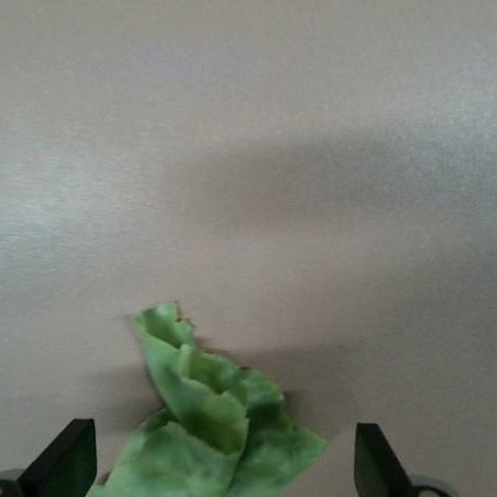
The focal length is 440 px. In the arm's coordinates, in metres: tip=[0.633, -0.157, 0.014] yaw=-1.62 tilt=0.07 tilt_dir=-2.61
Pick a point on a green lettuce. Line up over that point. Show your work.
Green lettuce: pixel (205, 455)
Going straight down, the gripper lands at: (226, 444)
Error right in the picture: about -0.008 m
Error up in the picture: about -0.002 m
Picture right, in the arm's axes = (cos(yaw), sin(yaw)) = (cos(-1.62), sin(-1.62)) = (-0.049, -0.999)
Picture up, in the arm's axes = (-sin(yaw), cos(yaw)) = (0.999, -0.049)
Move = error right * picture right + error up * picture up = -0.008 * (-0.049, -0.999) + (-0.002) * (0.999, -0.049) = (-0.002, 0.008) m
Target = tip + move = (0.633, -0.157) + (-0.002, 0.008) = (0.631, -0.149) m
Length of the move = sqrt((-0.002)^2 + 0.008^2) = 0.008 m
Lined up to begin with (within 0.02 m)? 0.008 < 0.02, so yes
